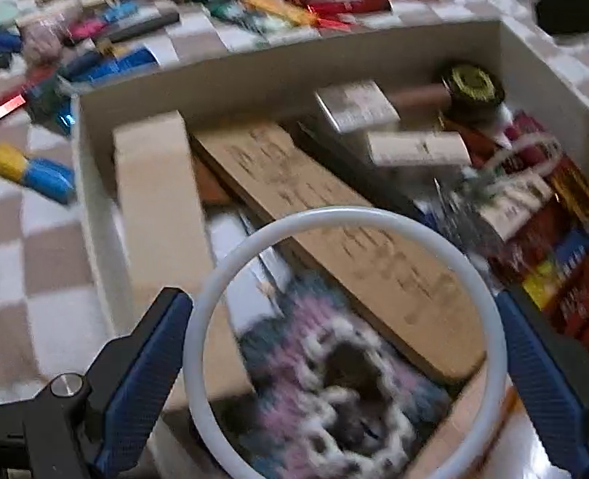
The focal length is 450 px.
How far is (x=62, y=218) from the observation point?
208 mm

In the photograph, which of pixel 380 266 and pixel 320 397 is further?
pixel 380 266

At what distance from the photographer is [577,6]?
11.8cm

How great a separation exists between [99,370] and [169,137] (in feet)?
0.420

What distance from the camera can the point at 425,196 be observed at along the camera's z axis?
0.723 ft

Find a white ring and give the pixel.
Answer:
(344, 218)

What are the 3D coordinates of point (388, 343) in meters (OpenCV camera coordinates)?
(0.034, 0.039, 0.161)

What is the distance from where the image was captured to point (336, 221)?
0.121m

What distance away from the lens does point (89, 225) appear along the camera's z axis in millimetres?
152

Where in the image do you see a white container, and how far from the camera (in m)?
[293,65], 0.223 m

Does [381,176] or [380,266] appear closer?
[380,266]

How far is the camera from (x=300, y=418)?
0.471 feet

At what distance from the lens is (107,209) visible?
18.2cm

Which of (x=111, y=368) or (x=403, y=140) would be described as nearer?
(x=111, y=368)

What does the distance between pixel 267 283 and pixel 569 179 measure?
0.592 ft

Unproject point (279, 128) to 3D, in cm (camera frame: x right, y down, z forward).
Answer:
(-0.8, -5.8, 22.8)

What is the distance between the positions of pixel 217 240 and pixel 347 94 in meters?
0.107

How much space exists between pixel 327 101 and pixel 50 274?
166mm

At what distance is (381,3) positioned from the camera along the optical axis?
0.362 m
